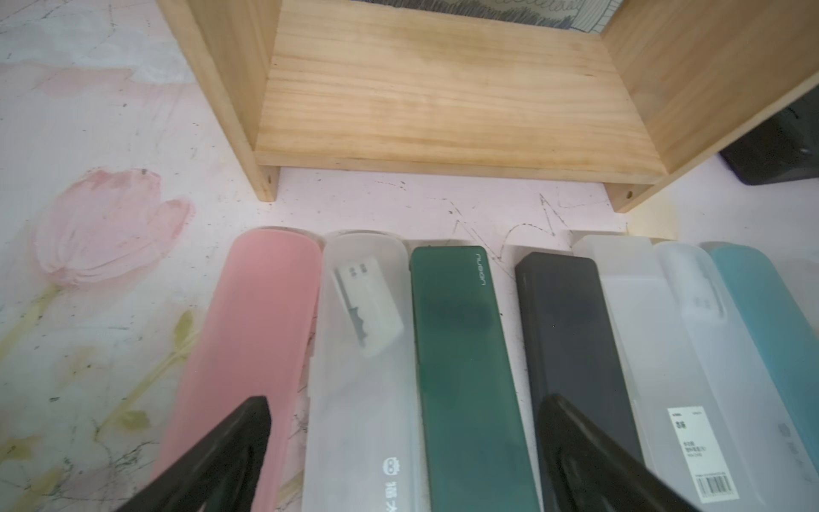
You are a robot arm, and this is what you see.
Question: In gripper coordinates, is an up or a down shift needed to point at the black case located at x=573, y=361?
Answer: down

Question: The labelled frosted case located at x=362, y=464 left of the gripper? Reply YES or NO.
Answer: YES

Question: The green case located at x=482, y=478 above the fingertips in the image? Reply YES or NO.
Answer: NO

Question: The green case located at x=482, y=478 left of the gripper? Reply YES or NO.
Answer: NO

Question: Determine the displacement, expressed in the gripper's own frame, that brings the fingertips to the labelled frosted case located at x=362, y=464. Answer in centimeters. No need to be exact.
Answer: 3 cm to the left, 13 cm down, 5 cm forward

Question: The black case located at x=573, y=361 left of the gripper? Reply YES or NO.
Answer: NO

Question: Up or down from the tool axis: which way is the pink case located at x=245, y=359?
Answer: down

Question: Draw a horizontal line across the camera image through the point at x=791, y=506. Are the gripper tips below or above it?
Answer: above

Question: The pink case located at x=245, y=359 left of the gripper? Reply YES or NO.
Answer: YES

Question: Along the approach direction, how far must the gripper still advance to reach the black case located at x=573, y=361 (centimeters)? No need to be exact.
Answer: approximately 11 cm

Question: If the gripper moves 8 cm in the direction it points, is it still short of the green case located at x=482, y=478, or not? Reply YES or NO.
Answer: NO

